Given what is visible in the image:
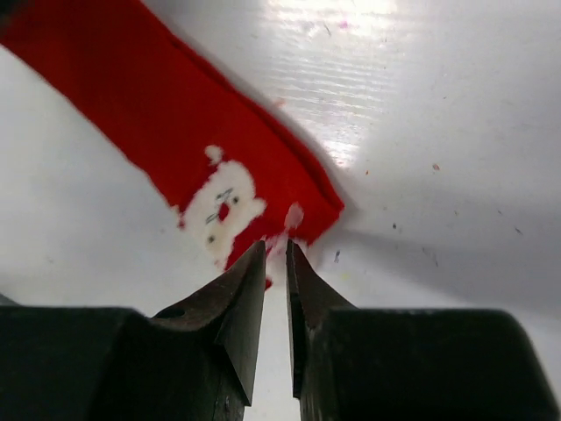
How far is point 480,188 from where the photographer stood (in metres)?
0.133

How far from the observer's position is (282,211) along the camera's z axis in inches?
6.36

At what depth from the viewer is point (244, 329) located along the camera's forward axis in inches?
3.56

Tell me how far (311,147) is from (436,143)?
5.3cm

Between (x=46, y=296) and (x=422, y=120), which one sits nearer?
(x=422, y=120)

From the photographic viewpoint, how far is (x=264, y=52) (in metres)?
0.151

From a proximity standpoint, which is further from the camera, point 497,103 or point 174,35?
point 174,35

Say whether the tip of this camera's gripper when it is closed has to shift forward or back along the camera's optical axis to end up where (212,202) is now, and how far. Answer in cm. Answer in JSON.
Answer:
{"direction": "forward", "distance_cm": 3.3}

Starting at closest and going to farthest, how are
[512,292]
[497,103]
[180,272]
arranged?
[497,103] → [512,292] → [180,272]

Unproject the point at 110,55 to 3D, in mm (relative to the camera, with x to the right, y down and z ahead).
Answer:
(-95, -81, 182)

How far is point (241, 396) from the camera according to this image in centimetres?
9.0

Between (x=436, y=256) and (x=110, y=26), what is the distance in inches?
7.68

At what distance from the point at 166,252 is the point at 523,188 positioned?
0.649 ft

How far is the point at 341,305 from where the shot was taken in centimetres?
8.1

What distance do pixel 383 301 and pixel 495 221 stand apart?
64 mm

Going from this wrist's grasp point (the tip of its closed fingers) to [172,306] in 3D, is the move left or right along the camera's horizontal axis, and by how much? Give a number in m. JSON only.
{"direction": "left", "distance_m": 0.022}

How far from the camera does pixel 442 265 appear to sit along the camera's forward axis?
151 millimetres

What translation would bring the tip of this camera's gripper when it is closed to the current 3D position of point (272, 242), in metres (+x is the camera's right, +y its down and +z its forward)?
(-0.002, -0.002, 0.021)

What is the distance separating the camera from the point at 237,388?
82 millimetres

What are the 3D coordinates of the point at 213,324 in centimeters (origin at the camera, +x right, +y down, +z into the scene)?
(-1.4, 2.2, 6.5)

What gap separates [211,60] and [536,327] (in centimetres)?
18.6

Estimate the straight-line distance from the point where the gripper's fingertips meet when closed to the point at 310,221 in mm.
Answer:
22

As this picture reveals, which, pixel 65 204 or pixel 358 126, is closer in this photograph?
pixel 358 126

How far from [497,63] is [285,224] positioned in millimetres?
104

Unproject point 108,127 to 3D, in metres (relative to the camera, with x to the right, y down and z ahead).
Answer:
(-0.105, -0.048, 0.201)

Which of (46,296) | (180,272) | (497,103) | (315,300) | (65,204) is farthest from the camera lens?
(46,296)

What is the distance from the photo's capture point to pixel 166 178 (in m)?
0.193
